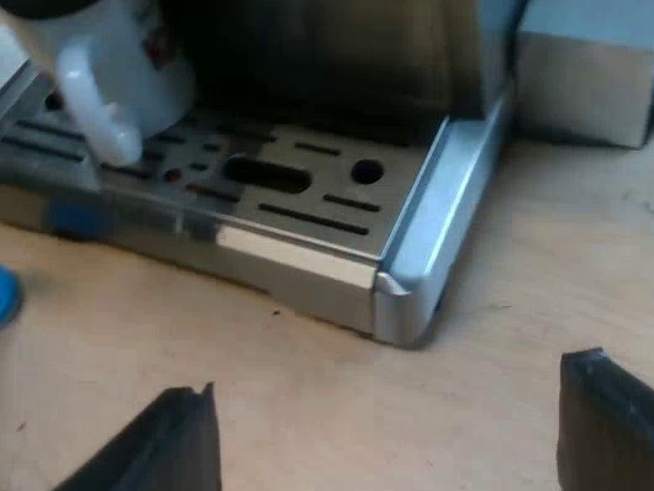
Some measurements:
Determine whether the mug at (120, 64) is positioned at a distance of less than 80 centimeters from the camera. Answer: yes
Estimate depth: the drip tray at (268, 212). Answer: 41.5 centimeters
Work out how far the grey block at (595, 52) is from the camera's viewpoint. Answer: 41.2 centimeters
